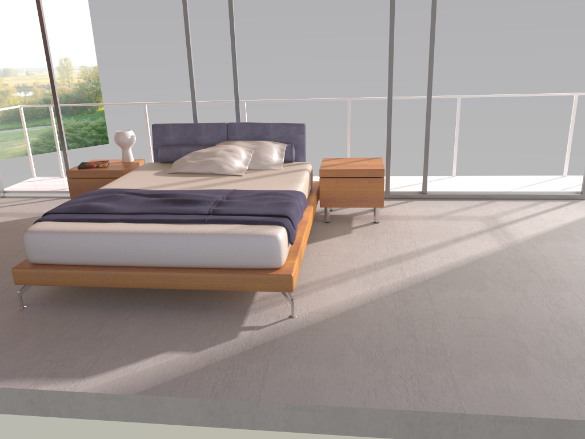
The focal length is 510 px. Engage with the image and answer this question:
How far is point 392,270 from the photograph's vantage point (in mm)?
4002

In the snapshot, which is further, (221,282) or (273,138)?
(273,138)

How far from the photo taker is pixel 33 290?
386 centimetres

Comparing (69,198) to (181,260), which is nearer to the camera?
(181,260)

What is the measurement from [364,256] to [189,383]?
2035mm

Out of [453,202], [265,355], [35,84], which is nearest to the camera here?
[265,355]

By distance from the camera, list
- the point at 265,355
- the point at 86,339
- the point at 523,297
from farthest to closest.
the point at 523,297
the point at 86,339
the point at 265,355

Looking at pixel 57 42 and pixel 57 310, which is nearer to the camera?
pixel 57 310

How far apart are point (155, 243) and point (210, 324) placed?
2.12 ft

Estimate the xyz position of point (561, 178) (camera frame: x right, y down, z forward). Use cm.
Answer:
(330, -51, 623)

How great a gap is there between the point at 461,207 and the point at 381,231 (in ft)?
3.95

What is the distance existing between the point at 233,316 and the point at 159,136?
9.32 ft

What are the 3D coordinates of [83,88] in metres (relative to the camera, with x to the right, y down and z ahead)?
(-9.59, -5.99, 23.26)

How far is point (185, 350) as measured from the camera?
301 centimetres

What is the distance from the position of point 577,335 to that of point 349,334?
4.42ft

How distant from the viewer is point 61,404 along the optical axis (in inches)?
107

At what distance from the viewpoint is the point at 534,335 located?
9.98ft

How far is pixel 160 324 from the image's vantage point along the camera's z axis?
10.8ft

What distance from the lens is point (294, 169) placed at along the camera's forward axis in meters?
4.93

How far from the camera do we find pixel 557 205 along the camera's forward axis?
544cm

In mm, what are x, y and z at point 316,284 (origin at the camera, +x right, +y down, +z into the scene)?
(177, 490, 3792)

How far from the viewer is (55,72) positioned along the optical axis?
22292mm

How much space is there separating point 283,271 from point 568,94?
464 centimetres
